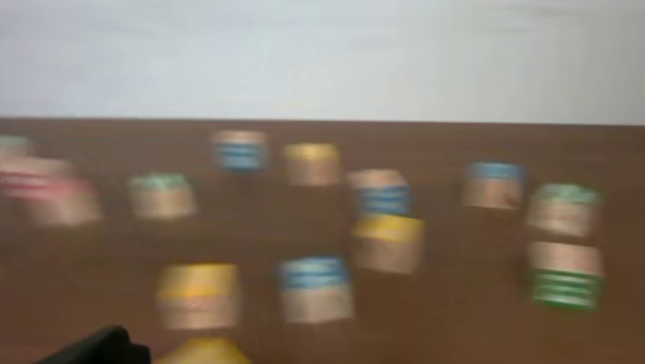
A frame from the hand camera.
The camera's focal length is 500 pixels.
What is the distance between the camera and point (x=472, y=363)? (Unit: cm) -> I'd estimate 29.9cm.
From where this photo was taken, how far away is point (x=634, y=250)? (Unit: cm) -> It's roughly 36.9cm from the lens.
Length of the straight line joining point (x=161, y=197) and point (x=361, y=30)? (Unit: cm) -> Approximately 29.0cm.
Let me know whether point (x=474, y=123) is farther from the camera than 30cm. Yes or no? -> Yes
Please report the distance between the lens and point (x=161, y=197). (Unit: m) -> Estimated at 0.473m.
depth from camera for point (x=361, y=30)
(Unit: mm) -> Close to 582mm.
